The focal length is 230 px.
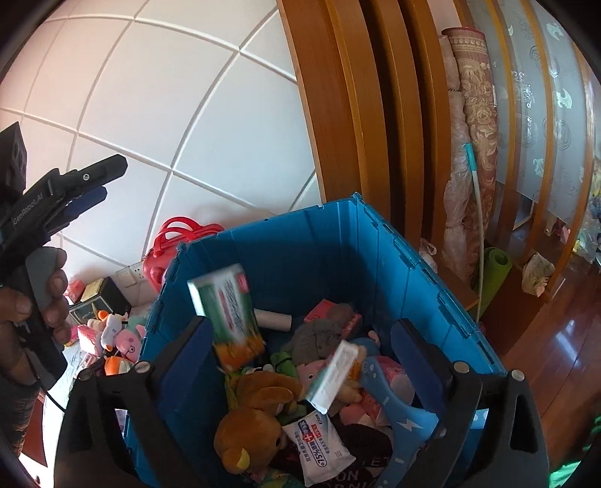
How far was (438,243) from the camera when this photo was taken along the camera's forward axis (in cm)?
86.2

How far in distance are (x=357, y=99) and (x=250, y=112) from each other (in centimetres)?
31.4

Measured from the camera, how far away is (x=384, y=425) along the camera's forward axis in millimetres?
260

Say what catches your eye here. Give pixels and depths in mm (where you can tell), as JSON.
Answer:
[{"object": "slim white carton", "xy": [332, 375]}, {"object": "green-and-white cardboard medicine box", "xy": [233, 311]}, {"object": "brown plush bear", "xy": [251, 431], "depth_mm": 237}, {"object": "wet-wipe pack", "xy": [317, 446], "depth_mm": 222}, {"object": "open blue plastic crate", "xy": [394, 262], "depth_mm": 330}]

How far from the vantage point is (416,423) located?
0.198m

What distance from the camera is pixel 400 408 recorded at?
0.231 meters

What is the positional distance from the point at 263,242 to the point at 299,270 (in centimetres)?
11.3

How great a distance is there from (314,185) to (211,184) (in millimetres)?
345

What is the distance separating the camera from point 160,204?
0.658m

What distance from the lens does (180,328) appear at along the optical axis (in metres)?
0.339

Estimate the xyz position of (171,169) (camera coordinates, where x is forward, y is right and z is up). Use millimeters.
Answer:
(611, -404, 267)

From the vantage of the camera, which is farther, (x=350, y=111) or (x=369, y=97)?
(x=350, y=111)

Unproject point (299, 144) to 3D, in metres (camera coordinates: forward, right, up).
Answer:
(0.678, -0.001, 0.350)

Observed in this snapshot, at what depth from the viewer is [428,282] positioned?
0.806 ft

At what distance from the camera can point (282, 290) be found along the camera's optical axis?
22.58 inches

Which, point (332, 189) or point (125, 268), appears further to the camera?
point (125, 268)

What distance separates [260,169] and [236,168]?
77mm
